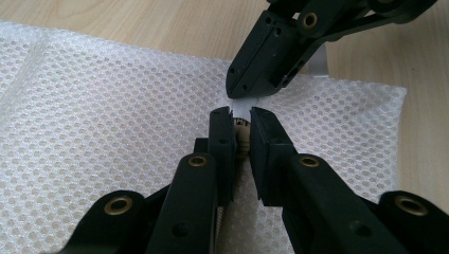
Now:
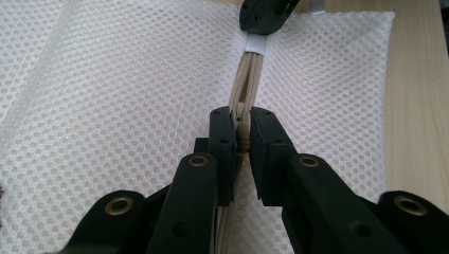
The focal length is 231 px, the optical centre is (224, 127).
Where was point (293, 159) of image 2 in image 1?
on the gripper
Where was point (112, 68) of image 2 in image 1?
[73, 138]
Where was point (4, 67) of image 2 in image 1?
out of view
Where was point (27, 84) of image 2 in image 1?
out of view
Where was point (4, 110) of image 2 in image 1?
out of view
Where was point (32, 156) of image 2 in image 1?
out of view
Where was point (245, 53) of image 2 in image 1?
hidden
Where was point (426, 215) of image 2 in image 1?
on the gripper
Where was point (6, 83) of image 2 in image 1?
out of view
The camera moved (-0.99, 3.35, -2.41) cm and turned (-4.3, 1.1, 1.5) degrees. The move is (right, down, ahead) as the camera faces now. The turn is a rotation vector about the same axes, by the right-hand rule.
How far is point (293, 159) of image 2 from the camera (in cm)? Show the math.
In image 1: it moves with the camera, so can't triangulate
Estimated depth: about 7.2 cm
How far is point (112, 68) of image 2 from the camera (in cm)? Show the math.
In image 1: (73, 138)
Lens distortion: small
With the camera's turn undone = (73, 138) rotated by (4.3, -1.1, -1.5) degrees = (67, 125)
Disparity in y = 125 - 68 = 57 px
Pixels from centre = 125 - 127 = -2 px
Depth = (focal length * move down - pixels from centre * move ahead) / disparity = (231 * 3.35 - (-2) * (-2.41)) / 57 = (773.85 - 4.82) / 57 = 769.03 / 57 = 13.5 cm
